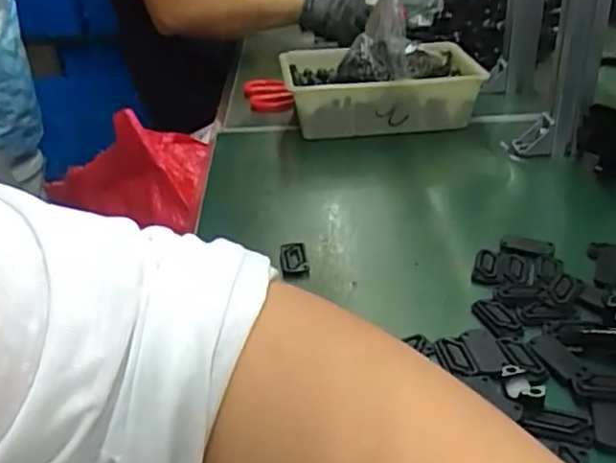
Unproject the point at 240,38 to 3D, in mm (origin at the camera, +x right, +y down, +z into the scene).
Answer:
(-125, -362, 1275)

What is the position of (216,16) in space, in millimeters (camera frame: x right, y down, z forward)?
(-156, -368, 1168)

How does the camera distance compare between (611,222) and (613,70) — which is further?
(613,70)

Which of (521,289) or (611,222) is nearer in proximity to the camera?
(521,289)

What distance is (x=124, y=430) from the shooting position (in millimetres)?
206

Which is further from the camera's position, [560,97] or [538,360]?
[560,97]

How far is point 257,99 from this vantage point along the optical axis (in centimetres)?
97.4

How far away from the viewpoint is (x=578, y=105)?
0.71 meters

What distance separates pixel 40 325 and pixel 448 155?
0.71m

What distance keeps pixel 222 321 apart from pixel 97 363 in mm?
40

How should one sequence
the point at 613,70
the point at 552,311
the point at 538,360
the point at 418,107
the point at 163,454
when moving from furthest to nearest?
the point at 613,70 > the point at 418,107 > the point at 552,311 > the point at 538,360 > the point at 163,454

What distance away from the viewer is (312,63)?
921 millimetres

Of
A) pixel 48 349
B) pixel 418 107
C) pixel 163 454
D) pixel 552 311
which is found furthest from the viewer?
pixel 418 107

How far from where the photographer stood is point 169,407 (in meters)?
0.21

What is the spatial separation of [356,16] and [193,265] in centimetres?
100.7

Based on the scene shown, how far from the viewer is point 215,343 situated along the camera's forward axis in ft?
0.69

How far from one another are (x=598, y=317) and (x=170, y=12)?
3.102 feet

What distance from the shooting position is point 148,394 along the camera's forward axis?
0.21 m

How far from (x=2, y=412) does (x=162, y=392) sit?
4.5 centimetres

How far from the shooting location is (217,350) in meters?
0.21

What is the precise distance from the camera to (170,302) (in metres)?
0.21

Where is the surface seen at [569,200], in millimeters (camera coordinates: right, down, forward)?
(308, -35, 744)

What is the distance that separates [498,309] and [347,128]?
1.307 ft
